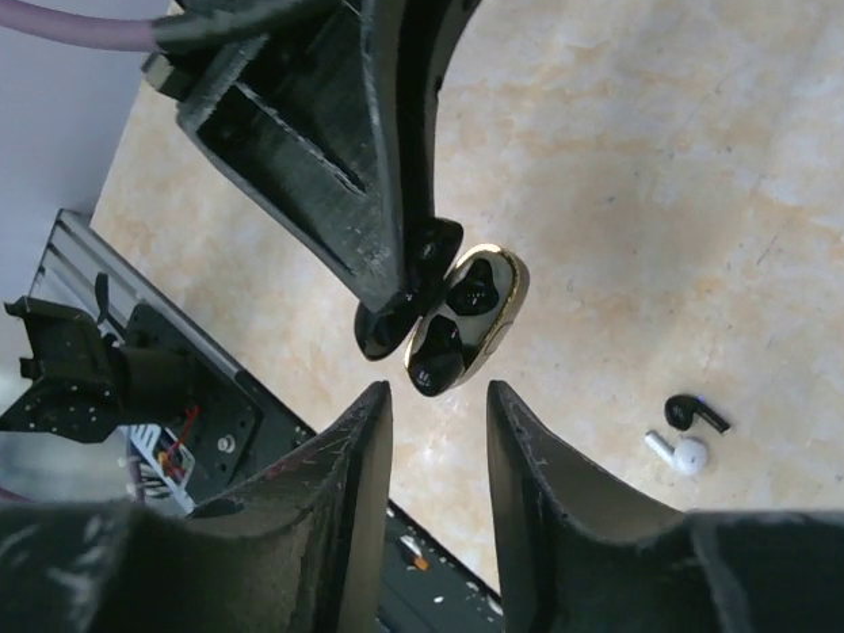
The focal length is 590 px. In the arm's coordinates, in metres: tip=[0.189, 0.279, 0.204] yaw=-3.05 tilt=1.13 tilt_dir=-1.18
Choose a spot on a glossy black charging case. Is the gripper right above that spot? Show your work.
Glossy black charging case: pixel (466, 321)
Spot straight below the gripper: (637, 406)
Error right in the image ≈ -0.014 m
Error up in the image ≈ 0.024 m
Image right, in the arm's axes = (cos(yaw), sin(yaw)) = (cos(-3.05), sin(-3.05)) = (-0.996, -0.091)
Image up, in the arm's axes = (-sin(yaw), cos(yaw)) = (0.091, -0.996)
Move = error right × image right + error up × image up = -0.014 × (-0.996, -0.091) + 0.024 × (0.091, -0.996) = (0.016, -0.023) m
Target = tip + move = (0.189, 0.279) + (0.016, -0.023) = (0.205, 0.256) m
Distance to move = √(0.016² + (-0.023)²) = 0.028 m
Lined up (within 0.02 m)? 0.028 ≥ 0.02, so no
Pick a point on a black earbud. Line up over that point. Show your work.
Black earbud: pixel (694, 412)
Spot straight below the gripper: (637, 406)
Error right in the image ≈ 0.029 m
Error up in the image ≈ -0.004 m
Image right, in the arm's axes = (cos(yaw), sin(yaw)) = (cos(-3.05), sin(-3.05)) = (-0.996, -0.091)
Image up, in the arm's axes = (-sin(yaw), cos(yaw)) = (0.091, -0.996)
Move = error right × image right + error up × image up = 0.029 × (-0.996, -0.091) + (-0.004) × (0.091, -0.996) = (-0.029, 0.001) m
Target = tip + move = (0.189, 0.279) + (-0.029, 0.001) = (0.160, 0.280) m
Distance to move = √((-0.029)² + 0.001²) = 0.029 m
Lined up to begin with (within 0.02 m)? 0.029 ≥ 0.02, so no
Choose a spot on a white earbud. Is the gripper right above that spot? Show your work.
White earbud: pixel (690, 454)
Spot straight below the gripper: (637, 406)
Error right in the image ≈ 0.026 m
Error up in the image ≈ -0.024 m
Image right, in the arm's axes = (cos(yaw), sin(yaw)) = (cos(-3.05), sin(-3.05)) = (-0.996, -0.091)
Image up, in the arm's axes = (-sin(yaw), cos(yaw)) = (0.091, -0.996)
Move = error right × image right + error up × image up = 0.026 × (-0.996, -0.091) + (-0.024) × (0.091, -0.996) = (-0.028, 0.022) m
Target = tip + move = (0.189, 0.279) + (-0.028, 0.022) = (0.161, 0.301) m
Distance to move = √((-0.028)² + 0.022²) = 0.036 m
Lined up (within 0.02 m)? 0.036 ≥ 0.02, so no
